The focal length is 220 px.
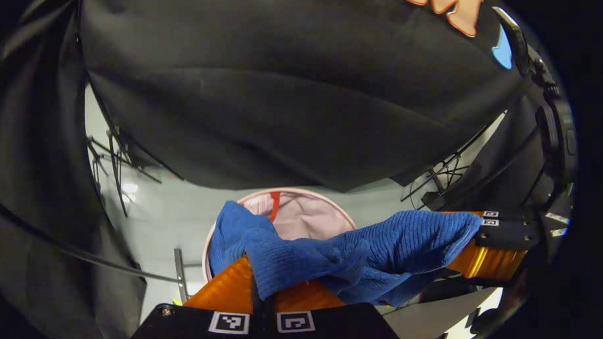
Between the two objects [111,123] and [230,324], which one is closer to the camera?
[230,324]

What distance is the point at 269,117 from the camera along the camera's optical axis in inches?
20.58

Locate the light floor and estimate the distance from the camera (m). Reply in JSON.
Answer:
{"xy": [157, 217], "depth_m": 0.756}

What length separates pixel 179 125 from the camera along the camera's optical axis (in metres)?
0.517

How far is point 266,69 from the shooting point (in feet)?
1.336

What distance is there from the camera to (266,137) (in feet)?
1.925

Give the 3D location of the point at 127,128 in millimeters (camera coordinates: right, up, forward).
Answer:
(-569, 159, 513)

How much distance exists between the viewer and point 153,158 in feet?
2.156

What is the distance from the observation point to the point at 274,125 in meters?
0.549

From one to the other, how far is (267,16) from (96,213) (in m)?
0.824

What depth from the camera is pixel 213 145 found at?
609 mm

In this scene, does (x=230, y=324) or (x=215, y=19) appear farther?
(x=215, y=19)

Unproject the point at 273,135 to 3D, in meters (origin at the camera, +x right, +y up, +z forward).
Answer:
(-0.077, 0.109, 0.579)

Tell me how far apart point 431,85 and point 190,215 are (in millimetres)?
1040

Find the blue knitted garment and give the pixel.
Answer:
[369, 250]

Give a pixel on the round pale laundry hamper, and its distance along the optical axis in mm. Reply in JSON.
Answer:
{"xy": [316, 207], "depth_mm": 505}

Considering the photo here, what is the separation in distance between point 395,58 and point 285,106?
12.29 inches

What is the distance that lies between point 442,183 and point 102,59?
1747 mm

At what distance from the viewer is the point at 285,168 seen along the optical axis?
753 millimetres

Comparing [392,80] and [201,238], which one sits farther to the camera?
[201,238]
